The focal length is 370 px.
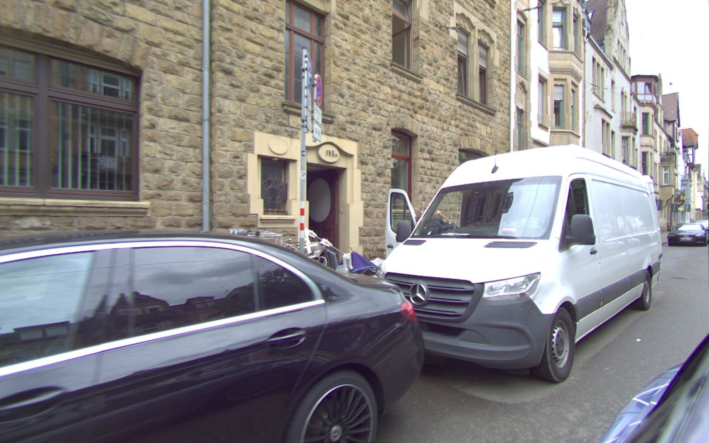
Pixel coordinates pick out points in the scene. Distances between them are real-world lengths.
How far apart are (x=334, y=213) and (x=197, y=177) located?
3232 millimetres

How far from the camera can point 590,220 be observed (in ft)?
14.5

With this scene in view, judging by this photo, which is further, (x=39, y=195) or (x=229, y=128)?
(x=229, y=128)

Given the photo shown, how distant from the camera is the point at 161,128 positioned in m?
5.51

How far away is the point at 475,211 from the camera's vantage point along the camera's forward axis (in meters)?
5.81

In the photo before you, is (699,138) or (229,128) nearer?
(229,128)

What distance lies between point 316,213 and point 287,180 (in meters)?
2.08

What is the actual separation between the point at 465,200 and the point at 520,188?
850mm

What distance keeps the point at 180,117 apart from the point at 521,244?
512 cm

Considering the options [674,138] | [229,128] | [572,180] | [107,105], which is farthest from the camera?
[674,138]

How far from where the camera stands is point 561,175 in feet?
13.6

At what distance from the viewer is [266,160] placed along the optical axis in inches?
269

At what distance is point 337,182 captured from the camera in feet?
27.0

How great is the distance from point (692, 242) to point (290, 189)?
27.7 m

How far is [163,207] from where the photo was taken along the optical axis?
18.1 feet

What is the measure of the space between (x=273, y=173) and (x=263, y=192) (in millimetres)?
890

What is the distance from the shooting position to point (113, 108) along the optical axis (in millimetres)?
5352

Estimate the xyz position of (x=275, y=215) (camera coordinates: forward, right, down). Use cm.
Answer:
(654, -133, -2)

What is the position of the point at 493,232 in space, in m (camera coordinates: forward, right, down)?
(3.99, 1.57, 0.16)

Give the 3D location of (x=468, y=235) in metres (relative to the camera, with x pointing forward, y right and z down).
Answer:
(4.17, 1.36, 0.20)

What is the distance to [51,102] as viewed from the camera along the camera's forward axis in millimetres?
4858

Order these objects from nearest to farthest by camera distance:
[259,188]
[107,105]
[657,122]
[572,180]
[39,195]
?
1. [572,180]
2. [39,195]
3. [107,105]
4. [259,188]
5. [657,122]

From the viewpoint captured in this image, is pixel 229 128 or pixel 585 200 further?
pixel 229 128
